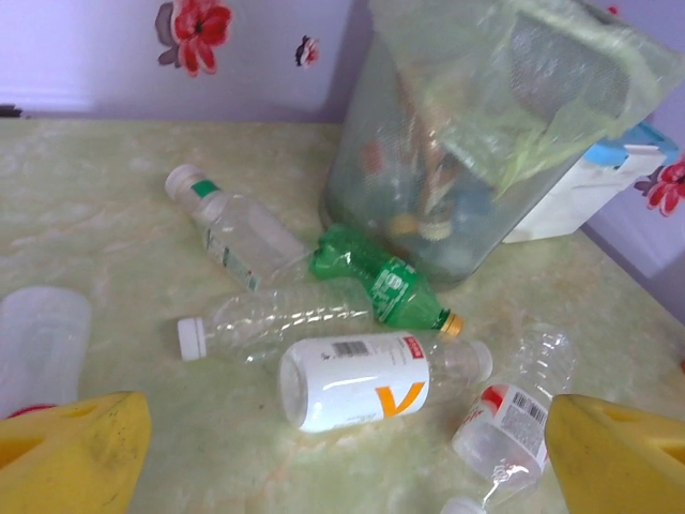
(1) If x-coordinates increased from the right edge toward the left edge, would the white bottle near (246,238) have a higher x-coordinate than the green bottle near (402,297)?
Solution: yes
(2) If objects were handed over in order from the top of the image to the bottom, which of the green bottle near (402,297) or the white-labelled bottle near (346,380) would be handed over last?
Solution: the white-labelled bottle
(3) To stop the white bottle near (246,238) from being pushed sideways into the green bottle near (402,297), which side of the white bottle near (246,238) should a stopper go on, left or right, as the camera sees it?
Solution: right
